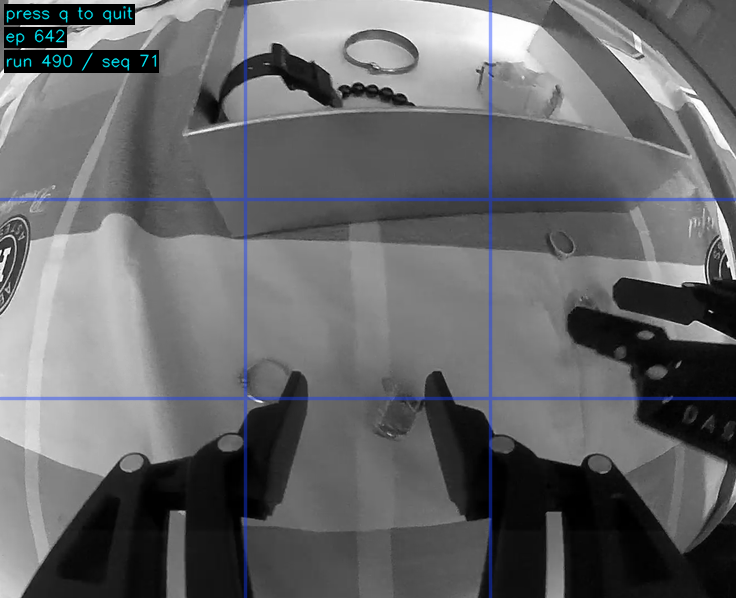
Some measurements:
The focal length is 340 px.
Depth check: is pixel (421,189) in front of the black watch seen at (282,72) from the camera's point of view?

no

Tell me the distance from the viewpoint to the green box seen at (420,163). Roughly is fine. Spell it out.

thirteen centimetres

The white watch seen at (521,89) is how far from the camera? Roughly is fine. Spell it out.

eighteen centimetres

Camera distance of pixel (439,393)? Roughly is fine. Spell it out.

ten centimetres

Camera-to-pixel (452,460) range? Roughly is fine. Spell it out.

eight centimetres

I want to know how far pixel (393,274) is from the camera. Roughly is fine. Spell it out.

sixteen centimetres

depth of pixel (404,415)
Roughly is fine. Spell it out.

fourteen centimetres

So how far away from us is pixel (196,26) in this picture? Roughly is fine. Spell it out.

twenty-two centimetres

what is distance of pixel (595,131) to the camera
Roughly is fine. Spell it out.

eleven centimetres

